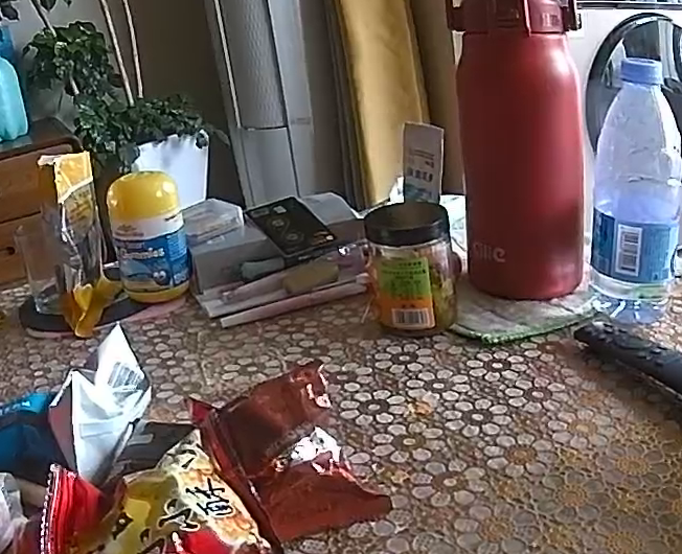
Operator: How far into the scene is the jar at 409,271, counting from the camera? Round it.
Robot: 54 centimeters
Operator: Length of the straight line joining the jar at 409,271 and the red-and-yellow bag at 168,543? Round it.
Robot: 29 centimeters
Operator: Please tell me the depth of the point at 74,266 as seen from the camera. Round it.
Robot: 60 centimeters
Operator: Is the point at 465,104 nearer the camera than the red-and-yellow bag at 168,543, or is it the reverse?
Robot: the red-and-yellow bag at 168,543
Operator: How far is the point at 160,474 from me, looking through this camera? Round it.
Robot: 32 centimeters
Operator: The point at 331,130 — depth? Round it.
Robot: 179 centimeters
